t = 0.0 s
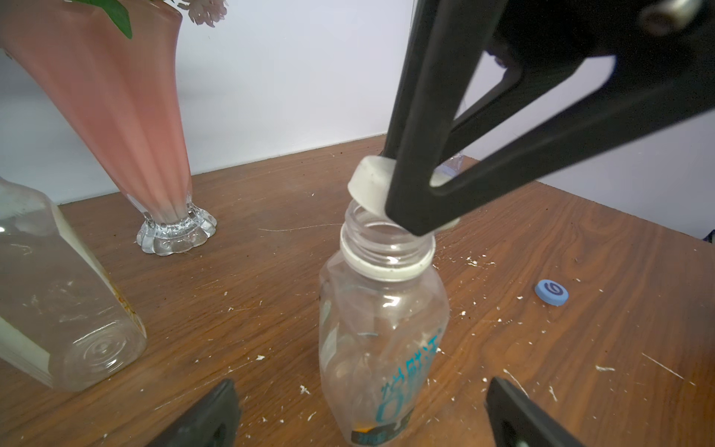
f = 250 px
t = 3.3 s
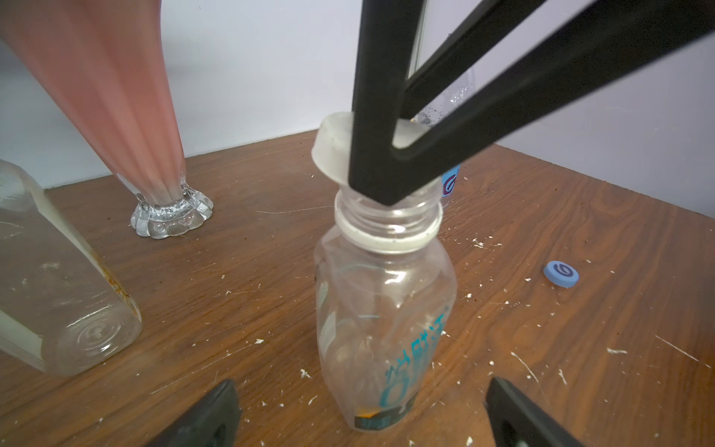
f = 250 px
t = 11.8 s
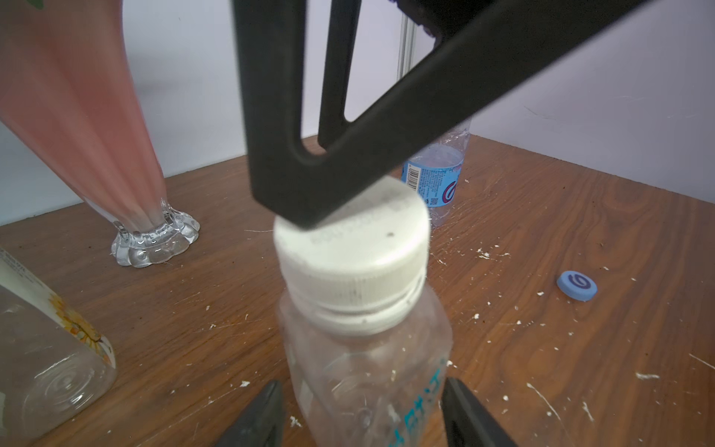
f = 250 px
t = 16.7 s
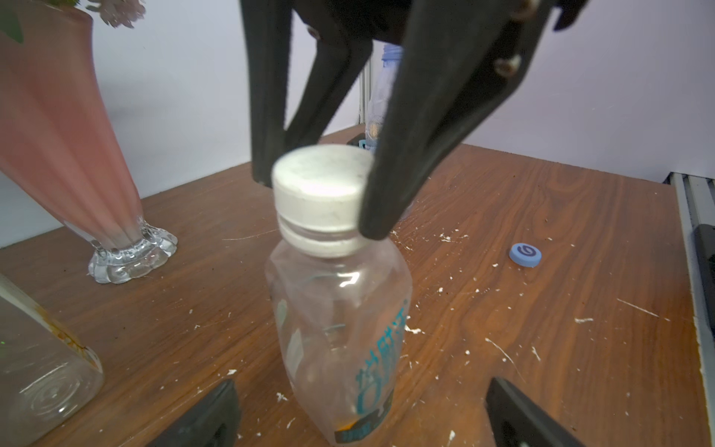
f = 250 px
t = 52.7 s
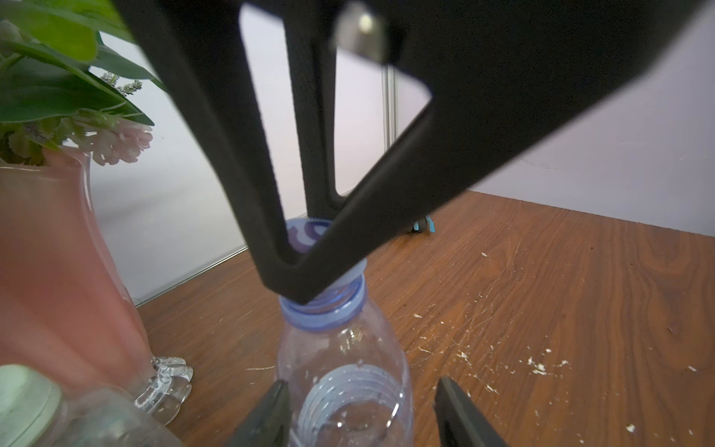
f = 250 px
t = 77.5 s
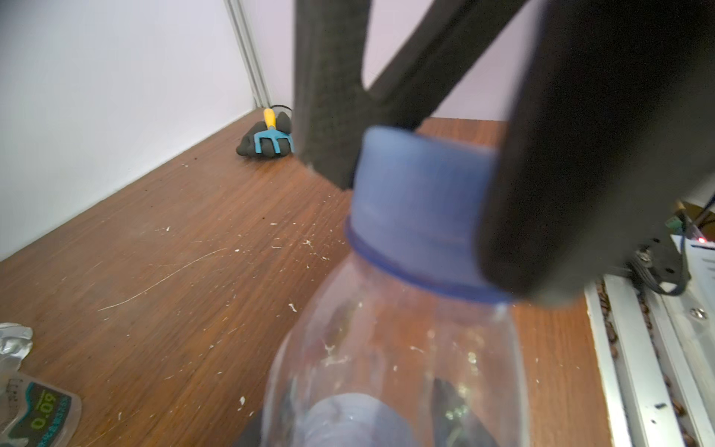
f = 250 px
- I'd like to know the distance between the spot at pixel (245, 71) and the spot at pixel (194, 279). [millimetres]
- 594 millimeters
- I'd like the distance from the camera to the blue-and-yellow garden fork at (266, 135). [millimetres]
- Roughly 479 millimeters.
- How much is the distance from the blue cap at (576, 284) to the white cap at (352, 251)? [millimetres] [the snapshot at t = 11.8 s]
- Somewhere around 309 millimeters.
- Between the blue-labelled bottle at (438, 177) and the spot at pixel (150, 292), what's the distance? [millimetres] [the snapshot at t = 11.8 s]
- That's roughly 332 millimeters.
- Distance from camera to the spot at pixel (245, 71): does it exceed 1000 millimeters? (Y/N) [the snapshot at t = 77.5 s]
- N
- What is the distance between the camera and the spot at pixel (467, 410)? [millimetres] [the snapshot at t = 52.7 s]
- The spot at pixel (467, 410) sits about 75 millimeters away.
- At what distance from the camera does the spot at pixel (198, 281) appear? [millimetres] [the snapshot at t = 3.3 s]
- The depth is 258 millimeters.
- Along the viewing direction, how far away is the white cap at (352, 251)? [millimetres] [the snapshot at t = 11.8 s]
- Roughly 60 millimeters from the viewpoint.
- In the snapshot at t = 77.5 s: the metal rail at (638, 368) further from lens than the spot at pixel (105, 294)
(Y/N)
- N
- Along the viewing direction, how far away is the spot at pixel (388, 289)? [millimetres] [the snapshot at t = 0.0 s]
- Roughly 106 millimeters from the viewpoint.
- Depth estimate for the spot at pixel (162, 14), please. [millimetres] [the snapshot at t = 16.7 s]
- Maybe 401 millimeters.
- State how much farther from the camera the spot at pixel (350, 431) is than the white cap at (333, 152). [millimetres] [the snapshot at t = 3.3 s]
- About 95 millimeters.
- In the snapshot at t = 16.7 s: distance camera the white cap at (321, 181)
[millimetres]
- Around 79 millimeters.
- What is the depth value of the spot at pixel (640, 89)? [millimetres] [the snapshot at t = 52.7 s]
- Looks like 382 millimeters.
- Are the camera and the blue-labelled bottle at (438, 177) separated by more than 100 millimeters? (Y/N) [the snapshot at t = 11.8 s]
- Y
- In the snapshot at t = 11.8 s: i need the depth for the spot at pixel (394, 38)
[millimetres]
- The depth is 640 millimeters.
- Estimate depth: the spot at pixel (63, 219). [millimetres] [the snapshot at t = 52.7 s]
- Depth: 155 millimeters.
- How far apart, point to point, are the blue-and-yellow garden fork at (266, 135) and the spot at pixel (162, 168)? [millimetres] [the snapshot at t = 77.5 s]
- The distance is about 223 millimeters.
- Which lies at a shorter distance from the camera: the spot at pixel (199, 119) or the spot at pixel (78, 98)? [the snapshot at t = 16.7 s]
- The closer one is the spot at pixel (78, 98).
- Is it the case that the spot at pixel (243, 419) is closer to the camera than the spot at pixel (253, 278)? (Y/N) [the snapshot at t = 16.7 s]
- Y
